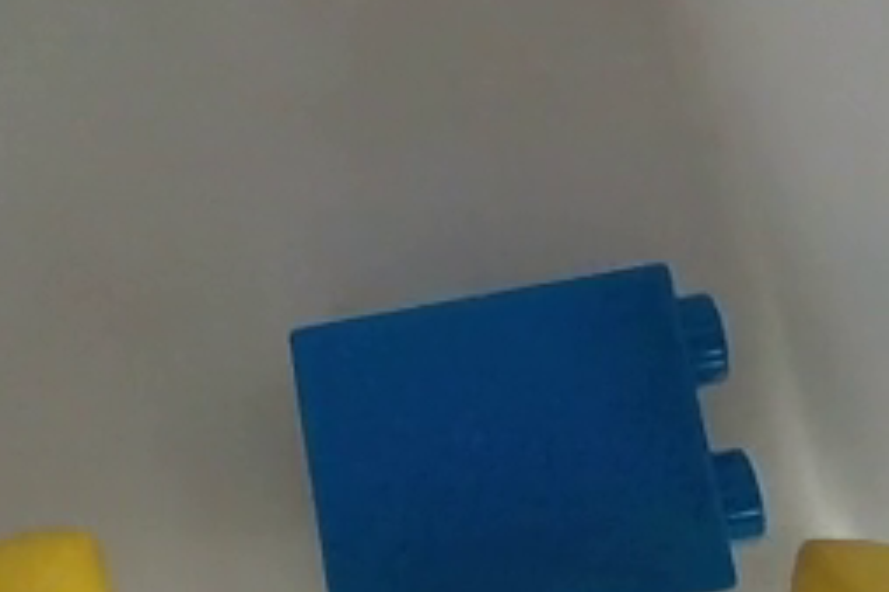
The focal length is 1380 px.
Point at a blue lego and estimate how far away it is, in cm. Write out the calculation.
Position in the image: (516, 460)
Edge pixels: (313, 497), (705, 426)
Size in pixels = √((705 - 313)² + (497 - 426)²) = 398 px
True size ≈ 3.8 cm
Depth = focal length · true size / size in pixels = 1380 · 3.8 / 398 = 13.2 cm
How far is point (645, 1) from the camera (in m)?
0.17
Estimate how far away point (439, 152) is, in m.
0.17
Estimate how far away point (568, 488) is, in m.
0.13
